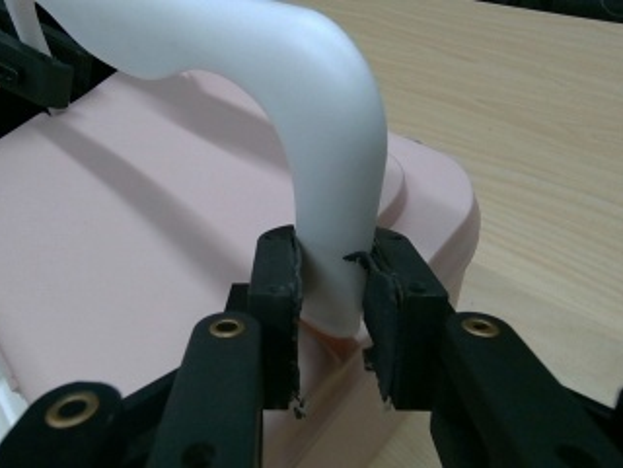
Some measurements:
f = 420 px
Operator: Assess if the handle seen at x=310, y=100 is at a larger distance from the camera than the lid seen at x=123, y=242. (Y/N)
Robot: N
